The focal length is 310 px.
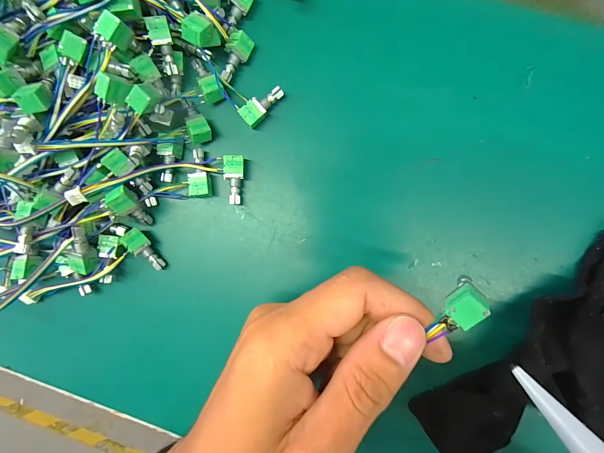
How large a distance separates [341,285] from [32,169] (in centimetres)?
17.3

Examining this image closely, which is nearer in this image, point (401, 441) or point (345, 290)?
point (345, 290)

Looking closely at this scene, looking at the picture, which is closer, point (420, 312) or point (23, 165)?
point (420, 312)

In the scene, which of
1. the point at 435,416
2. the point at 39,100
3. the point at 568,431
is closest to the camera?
the point at 568,431

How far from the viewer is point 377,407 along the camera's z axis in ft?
0.371

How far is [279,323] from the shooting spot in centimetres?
11.7

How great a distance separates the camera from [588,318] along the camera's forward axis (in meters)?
0.154

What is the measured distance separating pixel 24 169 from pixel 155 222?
0.069 meters

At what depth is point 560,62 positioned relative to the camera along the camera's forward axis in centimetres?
17.8

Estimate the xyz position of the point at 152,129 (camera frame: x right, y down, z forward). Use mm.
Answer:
(-88, -57, 181)

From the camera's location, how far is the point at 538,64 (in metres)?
0.179

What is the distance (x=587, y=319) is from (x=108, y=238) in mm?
261

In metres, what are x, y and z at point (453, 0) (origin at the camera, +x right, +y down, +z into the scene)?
(0.090, -0.134, 0.183)

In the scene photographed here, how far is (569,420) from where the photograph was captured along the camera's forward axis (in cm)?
9.9

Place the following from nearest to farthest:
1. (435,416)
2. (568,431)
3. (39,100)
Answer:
(568,431) → (39,100) → (435,416)

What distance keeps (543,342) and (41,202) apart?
0.905 feet

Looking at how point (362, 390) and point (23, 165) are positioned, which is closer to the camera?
point (362, 390)

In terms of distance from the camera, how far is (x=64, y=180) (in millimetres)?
165

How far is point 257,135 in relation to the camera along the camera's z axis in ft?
0.631

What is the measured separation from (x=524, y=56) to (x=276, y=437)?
231 mm

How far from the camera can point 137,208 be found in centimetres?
17.9

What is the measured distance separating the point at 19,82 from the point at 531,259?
28.9 centimetres

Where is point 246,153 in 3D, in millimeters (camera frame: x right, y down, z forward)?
(-35, -45, 192)
